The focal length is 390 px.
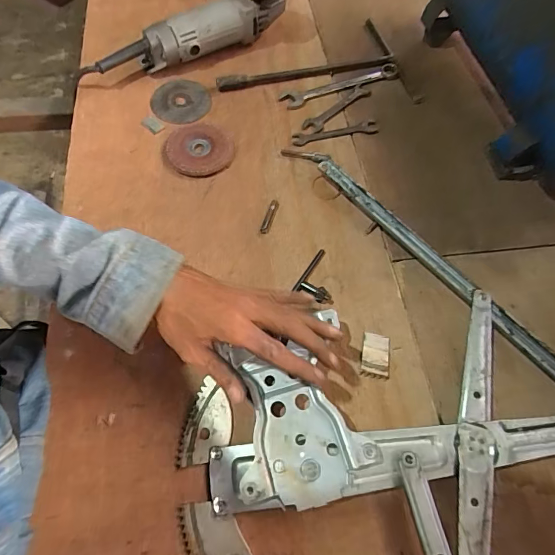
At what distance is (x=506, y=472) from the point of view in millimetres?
394

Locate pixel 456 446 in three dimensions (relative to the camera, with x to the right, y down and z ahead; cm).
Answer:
(16.0, 15.1, 37.7)

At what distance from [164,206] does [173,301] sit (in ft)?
0.59

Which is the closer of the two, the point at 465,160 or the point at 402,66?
the point at 465,160

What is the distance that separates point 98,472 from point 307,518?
0.630 feet

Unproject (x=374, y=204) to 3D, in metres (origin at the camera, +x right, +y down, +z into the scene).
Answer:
(0.117, -0.090, 0.479)

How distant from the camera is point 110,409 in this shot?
0.38m

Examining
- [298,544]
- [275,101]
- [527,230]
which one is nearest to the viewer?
[298,544]

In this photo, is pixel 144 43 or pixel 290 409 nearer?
pixel 290 409

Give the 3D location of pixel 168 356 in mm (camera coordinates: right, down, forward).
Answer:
(-112, 80, 399)

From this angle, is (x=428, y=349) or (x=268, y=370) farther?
(x=428, y=349)

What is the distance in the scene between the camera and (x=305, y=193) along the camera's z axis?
49.9 centimetres

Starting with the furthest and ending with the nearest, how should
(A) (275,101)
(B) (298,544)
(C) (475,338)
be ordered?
(A) (275,101) → (C) (475,338) → (B) (298,544)

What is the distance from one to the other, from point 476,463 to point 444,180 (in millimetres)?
336

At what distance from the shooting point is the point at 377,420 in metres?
0.40

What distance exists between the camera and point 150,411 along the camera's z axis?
1.256 feet

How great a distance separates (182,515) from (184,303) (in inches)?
7.24

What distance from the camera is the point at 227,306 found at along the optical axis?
13.10 inches

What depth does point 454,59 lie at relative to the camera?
628mm

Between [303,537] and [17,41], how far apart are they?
263.8cm

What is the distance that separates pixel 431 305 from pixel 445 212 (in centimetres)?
13.1

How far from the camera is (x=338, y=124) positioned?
1.798ft

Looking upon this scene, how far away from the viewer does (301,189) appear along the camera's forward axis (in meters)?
0.50
